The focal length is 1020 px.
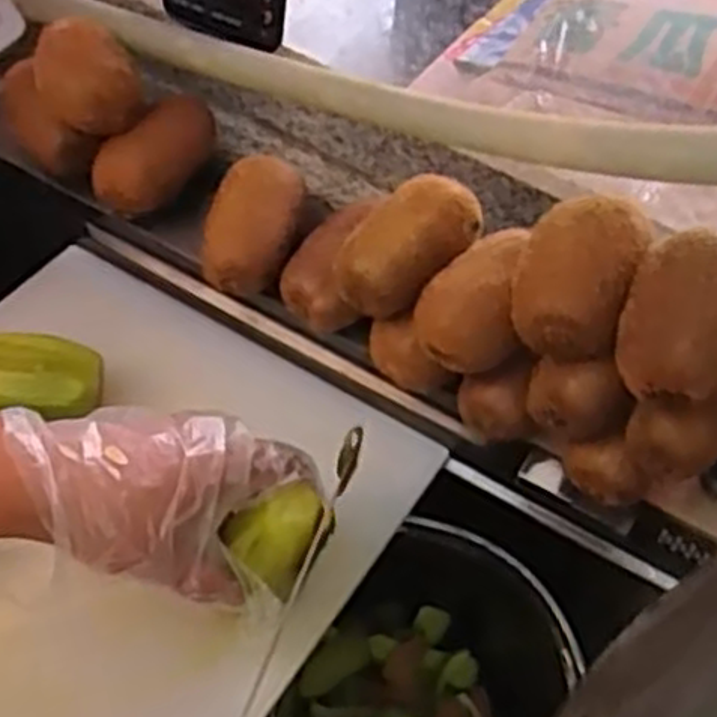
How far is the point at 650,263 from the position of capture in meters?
0.425

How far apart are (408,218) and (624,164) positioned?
0.356ft

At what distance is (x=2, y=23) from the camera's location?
2.111 ft

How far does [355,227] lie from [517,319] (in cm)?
11.6

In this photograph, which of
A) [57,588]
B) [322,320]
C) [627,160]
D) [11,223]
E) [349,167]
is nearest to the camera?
[627,160]

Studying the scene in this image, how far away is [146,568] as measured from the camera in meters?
0.411

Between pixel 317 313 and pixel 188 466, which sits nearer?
pixel 188 466

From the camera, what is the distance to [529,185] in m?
0.553

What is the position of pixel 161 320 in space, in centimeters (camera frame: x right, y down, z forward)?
(-11.4, -2.1, 59.6)

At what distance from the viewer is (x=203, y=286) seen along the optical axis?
575 millimetres

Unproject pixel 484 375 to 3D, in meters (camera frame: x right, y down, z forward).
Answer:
(0.060, 0.008, 0.484)

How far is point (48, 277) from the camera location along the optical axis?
23.91 inches

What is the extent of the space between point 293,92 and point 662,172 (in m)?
0.196

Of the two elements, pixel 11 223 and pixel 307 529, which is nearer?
pixel 307 529

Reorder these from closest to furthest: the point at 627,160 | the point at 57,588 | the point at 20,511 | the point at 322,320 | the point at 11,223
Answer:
the point at 20,511, the point at 627,160, the point at 57,588, the point at 322,320, the point at 11,223

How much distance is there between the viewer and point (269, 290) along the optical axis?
1.798 ft

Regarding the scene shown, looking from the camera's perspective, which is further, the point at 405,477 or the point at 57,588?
the point at 405,477

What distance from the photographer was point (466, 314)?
0.459 metres

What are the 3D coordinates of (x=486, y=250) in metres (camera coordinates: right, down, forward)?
(0.060, -0.051, 0.484)

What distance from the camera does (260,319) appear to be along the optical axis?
1.889ft

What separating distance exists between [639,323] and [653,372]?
0.024 meters

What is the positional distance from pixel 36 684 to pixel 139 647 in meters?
0.048

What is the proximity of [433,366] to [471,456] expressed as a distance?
0.073m
